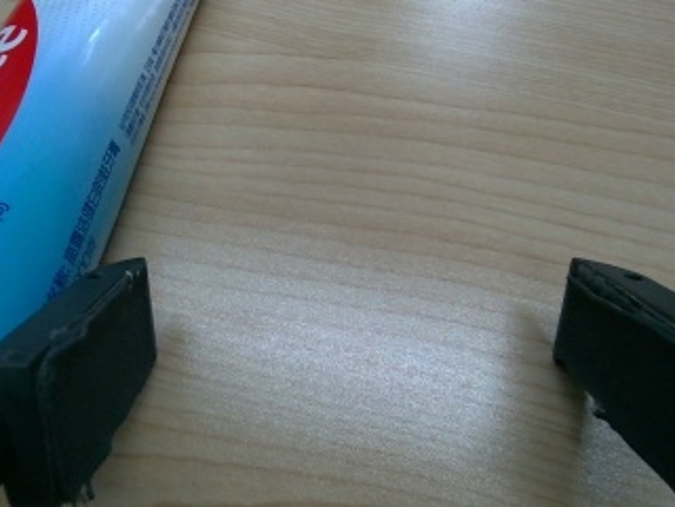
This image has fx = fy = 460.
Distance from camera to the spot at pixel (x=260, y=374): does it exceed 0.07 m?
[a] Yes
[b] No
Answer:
[a] Yes
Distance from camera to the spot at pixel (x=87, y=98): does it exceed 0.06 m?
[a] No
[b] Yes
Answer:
[b] Yes
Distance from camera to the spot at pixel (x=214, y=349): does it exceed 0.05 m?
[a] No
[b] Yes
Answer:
[b] Yes
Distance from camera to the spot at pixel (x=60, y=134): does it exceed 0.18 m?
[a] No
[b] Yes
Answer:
[a] No
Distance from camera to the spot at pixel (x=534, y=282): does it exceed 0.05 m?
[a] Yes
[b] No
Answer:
[a] Yes
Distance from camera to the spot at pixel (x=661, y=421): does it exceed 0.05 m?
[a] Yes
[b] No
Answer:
[a] Yes
